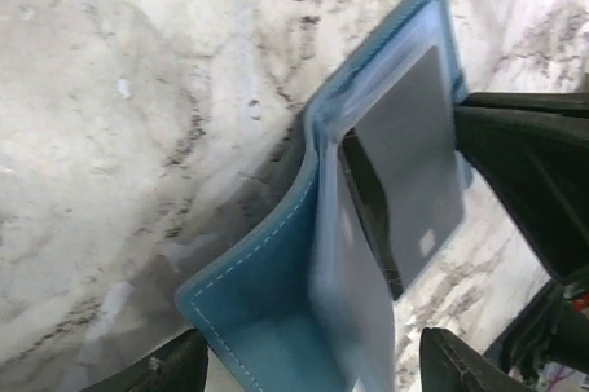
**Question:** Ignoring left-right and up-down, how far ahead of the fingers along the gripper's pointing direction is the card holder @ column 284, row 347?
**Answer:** 1.1 centimeters.

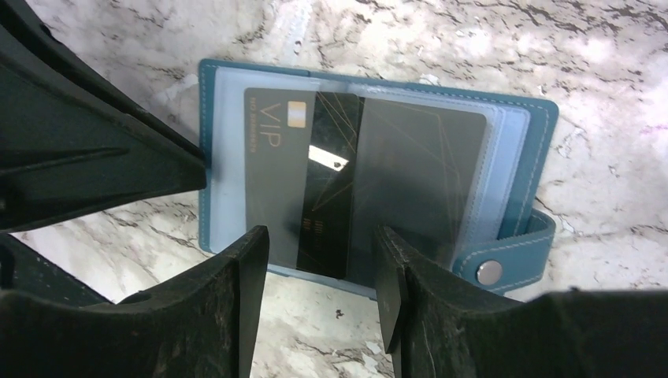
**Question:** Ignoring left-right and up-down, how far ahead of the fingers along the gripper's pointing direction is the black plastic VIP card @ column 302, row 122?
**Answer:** 4.1 centimeters.

